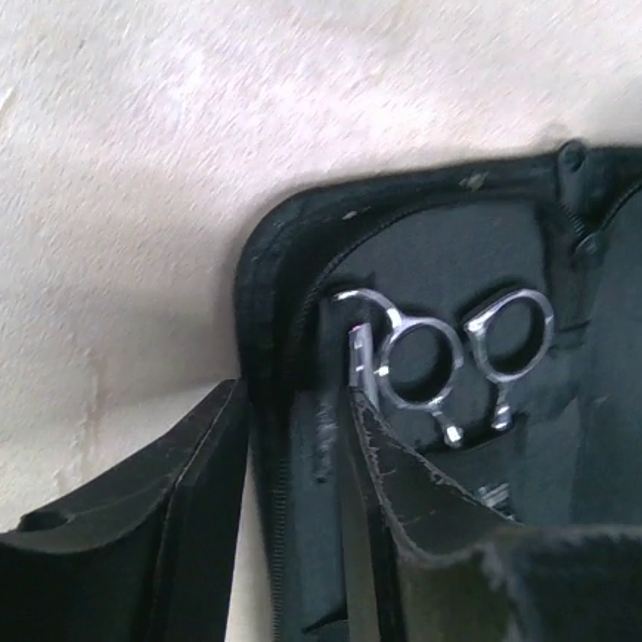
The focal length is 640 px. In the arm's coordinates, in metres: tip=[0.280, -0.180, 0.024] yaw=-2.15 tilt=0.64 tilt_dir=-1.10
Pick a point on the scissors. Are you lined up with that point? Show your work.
Scissors: pixel (405, 323)
Where the gripper would land, going straight down: (278, 378)
Offset right in the image ≈ 0.033 m
Offset up in the image ≈ 0.011 m
Image right, in the arm's axes = (cos(yaw), sin(yaw)) = (cos(-2.15), sin(-2.15)) = (-0.547, -0.837)
Image up, in the arm's axes = (-sin(yaw), cos(yaw)) = (0.837, -0.547)
Move = offset right * image right + offset up * image up = 0.033 * (-0.547, -0.837) + 0.011 * (0.837, -0.547) = (-0.009, -0.034) m
Goal = tip + move = (0.280, -0.180) + (-0.009, -0.034) = (0.271, -0.214) m
Distance to move = sqrt((-0.009)^2 + (-0.034)^2) = 0.035 m
Lined up (within 0.02 m)? 0.035 >= 0.02, so no
